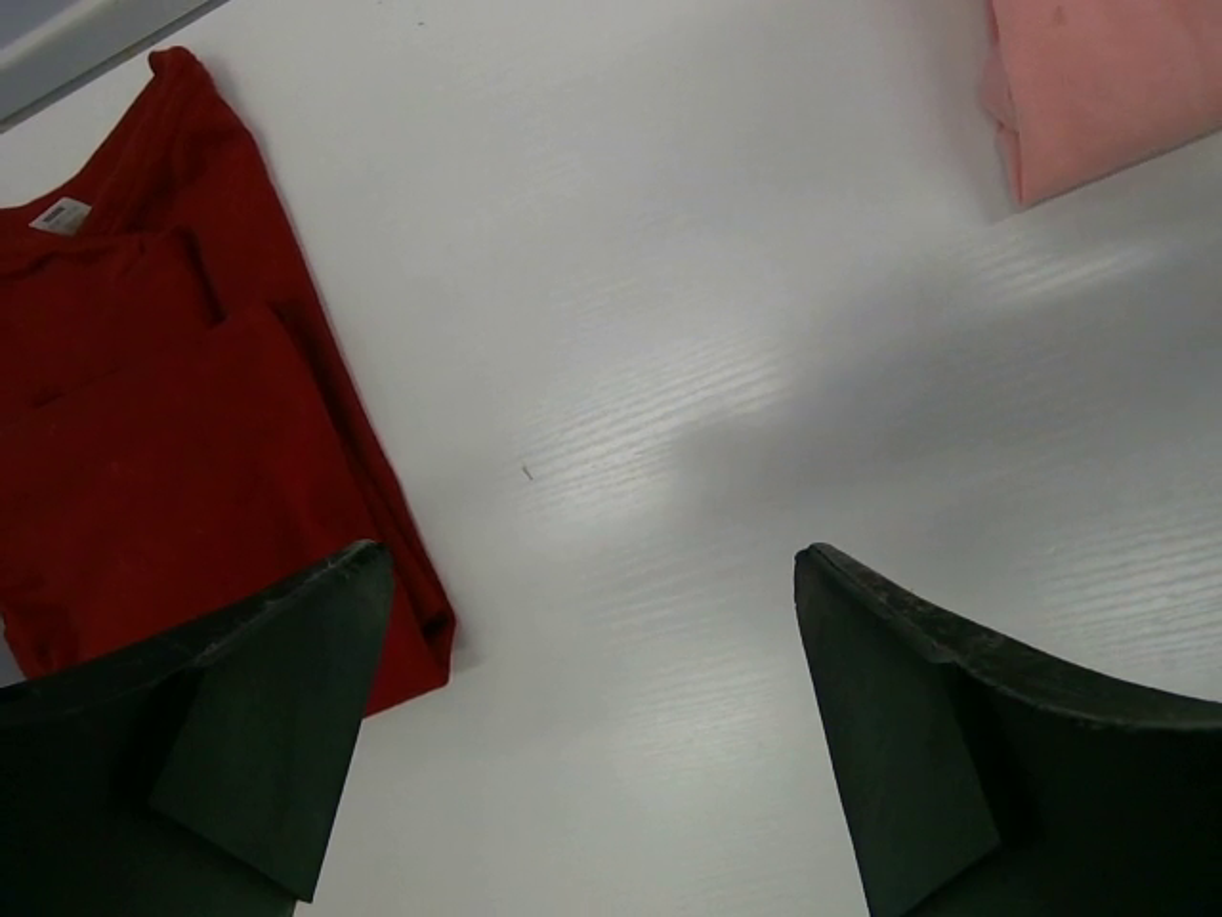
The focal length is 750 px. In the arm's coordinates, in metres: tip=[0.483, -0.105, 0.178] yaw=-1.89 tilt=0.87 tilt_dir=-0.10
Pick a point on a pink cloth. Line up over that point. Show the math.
Pink cloth: at (1096, 85)
Going straight down, the gripper lands at: (702, 491)
Error right in the picture ≈ 0.126 m
Error up in the picture ≈ 0.127 m
Picture right, in the arm's axes = (cos(yaw), sin(yaw)) = (cos(-1.89), sin(-1.89)) = (-0.314, -0.949)
Picture up, in the arm's axes = (-sin(yaw), cos(yaw)) = (0.949, -0.314)
Move = error right × picture right + error up × picture up = 0.126 × (-0.314, -0.949) + 0.127 × (0.949, -0.314) = (0.081, -0.159) m
Goal = tip + move = (0.483, -0.105) + (0.081, -0.159) = (0.564, -0.264) m
Length of the move = √(0.081² + (-0.159)²) = 0.178 m
Lined up before the move (within 0.02 m)? 0.178 ≥ 0.02, so no
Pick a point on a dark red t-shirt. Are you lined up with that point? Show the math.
Dark red t-shirt: at (180, 281)
Going straight down, the gripper lands at: (702, 491)
Error right in the picture ≈ -0.231 m
Error up in the picture ≈ 0.093 m
Picture right, in the arm's axes = (cos(yaw), sin(yaw)) = (cos(-1.89), sin(-1.89)) = (-0.314, -0.949)
Picture up, in the arm's axes = (-sin(yaw), cos(yaw)) = (0.949, -0.314)
Move = error right × picture right + error up × picture up = -0.231 × (-0.314, -0.949) + 0.093 × (0.949, -0.314) = (0.161, 0.190) m
Goal = tip + move = (0.483, -0.105) + (0.161, 0.190) = (0.644, 0.085) m
Length of the move = √(0.161² + 0.190²) = 0.249 m
Lined up (within 0.02 m)? 0.249 ≥ 0.02, so no
